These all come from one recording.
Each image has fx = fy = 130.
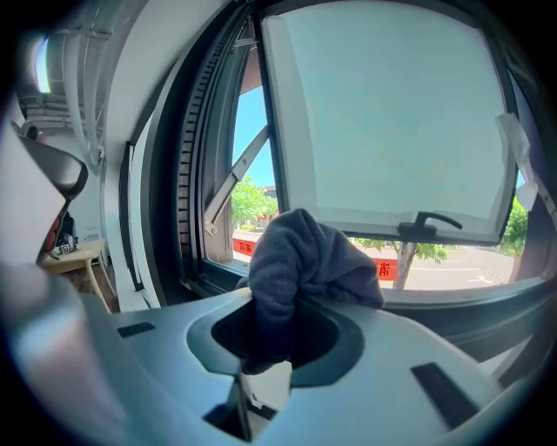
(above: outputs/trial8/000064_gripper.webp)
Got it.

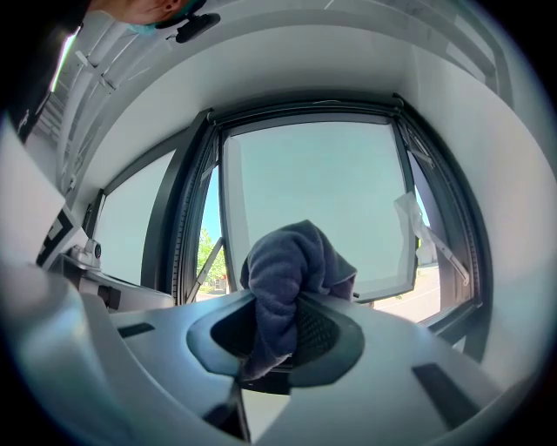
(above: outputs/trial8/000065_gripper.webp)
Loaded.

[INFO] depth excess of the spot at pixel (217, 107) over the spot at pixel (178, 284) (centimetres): 20
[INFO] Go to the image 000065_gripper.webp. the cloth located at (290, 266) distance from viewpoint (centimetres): 8
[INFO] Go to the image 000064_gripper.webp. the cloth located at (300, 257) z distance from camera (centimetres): 9
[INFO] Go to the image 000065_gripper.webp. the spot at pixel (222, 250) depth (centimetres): 50
